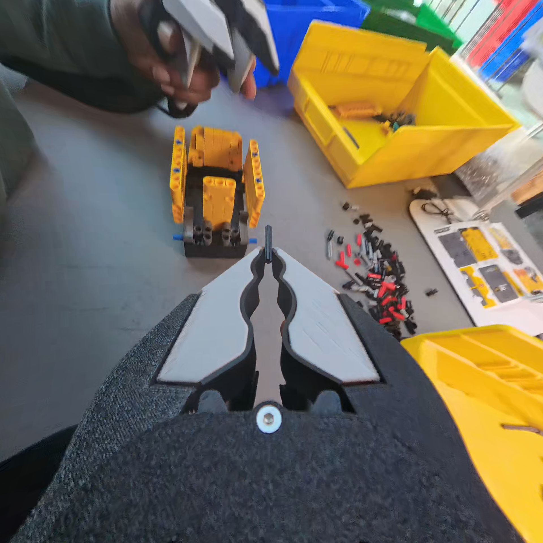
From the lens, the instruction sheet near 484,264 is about 31.9 centimeters away.
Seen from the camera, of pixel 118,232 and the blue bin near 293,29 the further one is the blue bin near 293,29.
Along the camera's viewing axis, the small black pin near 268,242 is 14.8 centimeters out.
